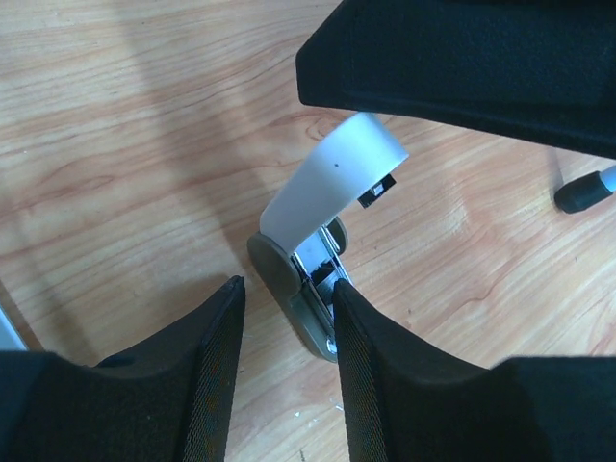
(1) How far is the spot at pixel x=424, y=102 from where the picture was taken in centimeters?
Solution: 8.6 cm
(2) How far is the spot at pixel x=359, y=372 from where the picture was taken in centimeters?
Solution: 9.0 cm
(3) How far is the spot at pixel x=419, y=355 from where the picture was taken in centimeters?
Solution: 8.1 cm
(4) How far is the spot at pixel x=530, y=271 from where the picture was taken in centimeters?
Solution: 25.2 cm
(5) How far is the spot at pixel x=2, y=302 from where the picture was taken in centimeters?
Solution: 11.4 cm
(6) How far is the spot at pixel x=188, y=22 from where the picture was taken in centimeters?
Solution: 15.1 cm
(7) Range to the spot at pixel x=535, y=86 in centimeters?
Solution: 7.8 cm
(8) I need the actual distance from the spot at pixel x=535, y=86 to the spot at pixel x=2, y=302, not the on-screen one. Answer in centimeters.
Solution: 14.3 cm
